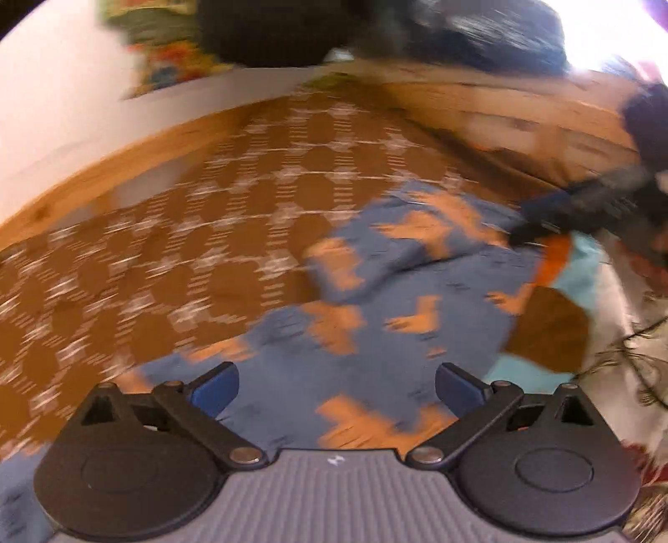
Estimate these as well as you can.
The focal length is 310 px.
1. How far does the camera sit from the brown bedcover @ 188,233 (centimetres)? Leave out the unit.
34.2
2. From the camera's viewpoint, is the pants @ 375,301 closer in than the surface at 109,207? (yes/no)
yes
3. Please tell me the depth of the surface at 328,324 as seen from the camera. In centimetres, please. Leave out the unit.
24.5
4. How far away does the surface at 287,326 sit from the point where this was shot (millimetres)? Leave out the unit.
239
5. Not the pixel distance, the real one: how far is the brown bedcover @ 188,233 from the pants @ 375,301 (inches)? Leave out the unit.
9.6
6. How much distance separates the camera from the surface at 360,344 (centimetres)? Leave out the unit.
23.0
